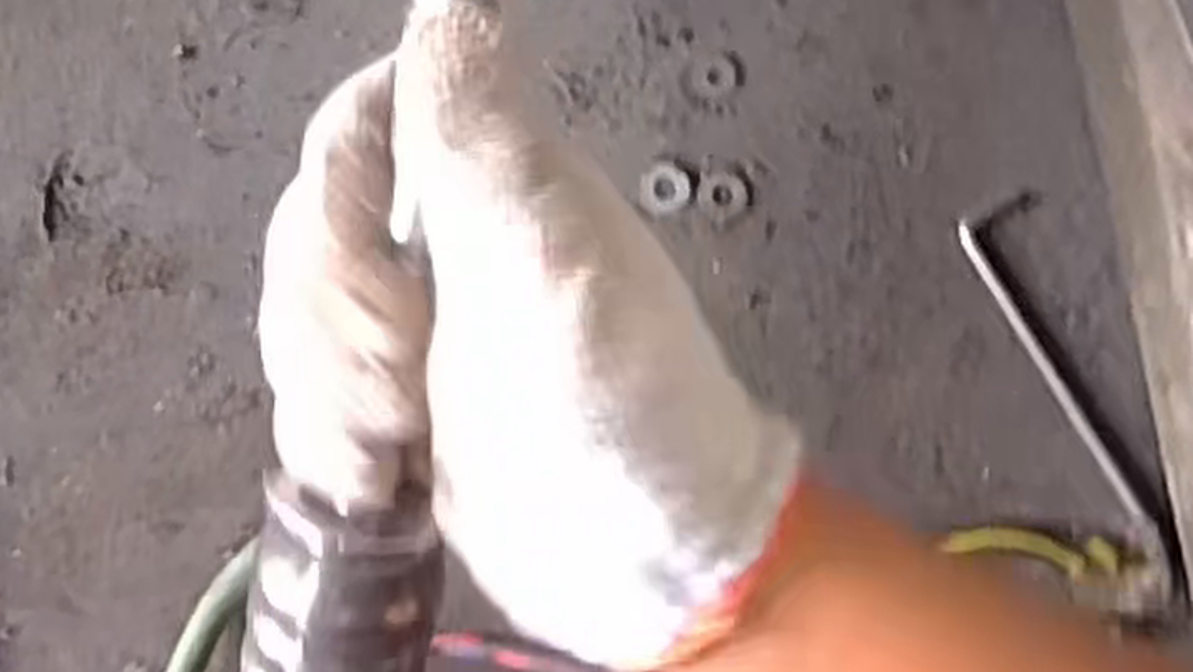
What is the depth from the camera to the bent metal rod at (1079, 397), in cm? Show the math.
Opposite edges: (1006, 197), (1170, 597)
Physical size across the view ≈ 21.3 cm
Size in the image = √((1170 - 1006)² + (597 - 197)²) = 432 px
Focal length ≈ 1270 px
Distance = focal length · physical size / size in the image = 1270 · 21.3 / 432 = 62.6 cm
